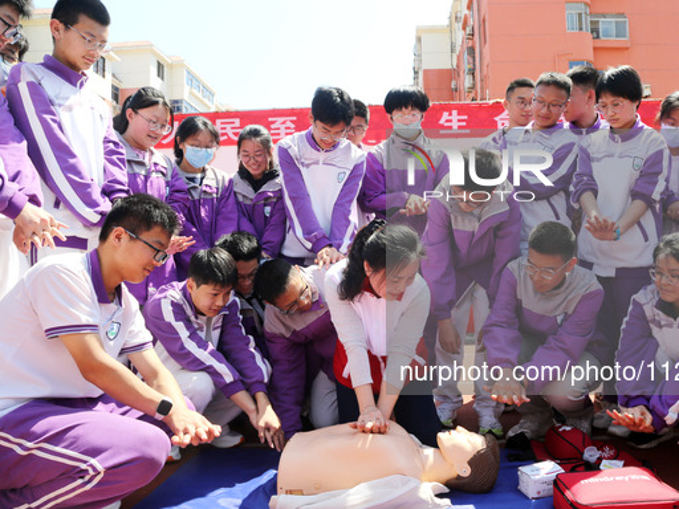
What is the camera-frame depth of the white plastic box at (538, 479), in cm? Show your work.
Edge pixels: (517, 472), (564, 472)
Real size across the view ≈ 19.5 cm
Apparent size = 564 − 517 = 47 px
Focal length ≈ 550 px
Distance = focal length × real size ÷ apparent size = 550 × 19.5 ÷ 47 = 228.2 cm
